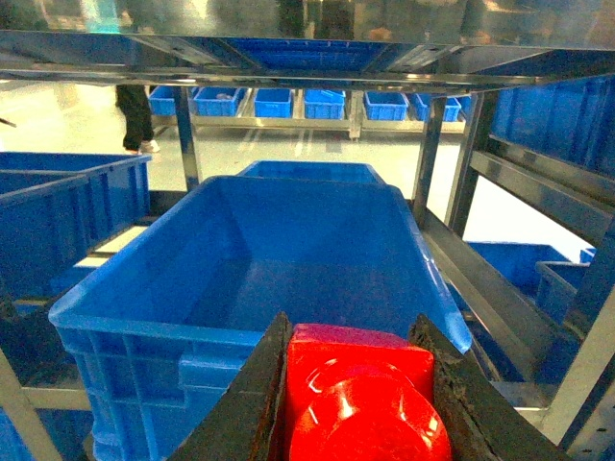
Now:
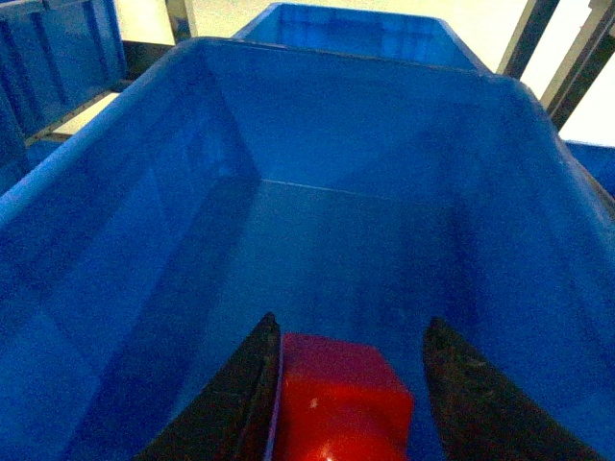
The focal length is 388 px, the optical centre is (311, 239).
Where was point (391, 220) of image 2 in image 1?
[337, 276]
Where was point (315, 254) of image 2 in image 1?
[289, 296]
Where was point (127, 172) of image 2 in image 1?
[184, 236]
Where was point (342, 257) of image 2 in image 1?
[306, 297]
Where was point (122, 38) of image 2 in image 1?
[149, 189]
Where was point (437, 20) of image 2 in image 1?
[365, 165]
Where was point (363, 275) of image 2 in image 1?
[319, 304]
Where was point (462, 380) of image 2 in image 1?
on the gripper
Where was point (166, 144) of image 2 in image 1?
[200, 228]
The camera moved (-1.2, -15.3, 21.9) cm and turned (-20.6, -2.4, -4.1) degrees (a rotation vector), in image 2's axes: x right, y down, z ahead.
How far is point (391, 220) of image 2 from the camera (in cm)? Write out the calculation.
In image 1: (337, 276)
Lens distortion: small
With the camera's turn undone = (337, 276) rotated by (20.6, 2.4, 4.1) degrees = (357, 136)
Shift in y = 136 − 220 = -84 px
Pixels from centre = 136 − 239 = -103 px
Depth = (focal length × move down − pixels from centre × move ahead) ÷ shift = (388 × (-15.3) − (-103) × 21.9) ÷ (-84) = (-5936.4 − (-2255.7)) ÷ (-84) = -3680.7 ÷ (-84) = 43.8 cm
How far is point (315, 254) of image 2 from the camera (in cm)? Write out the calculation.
In image 1: (289, 296)
Lens distortion: small
With the camera's turn undone = (289, 296) rotated by (20.6, 2.4, 4.1) degrees = (306, 154)
Shift in y = 154 − 254 = -100 px
Pixels from centre = 154 − 239 = -85 px
Depth = (focal length × move down − pixels from centre × move ahead) ÷ shift = (388 × (-15.3) − (-85) × 21.9) ÷ (-100) = (-5936.4 − (-1861.5)) ÷ (-100) = -4074.9 ÷ (-100) = 40.7 cm
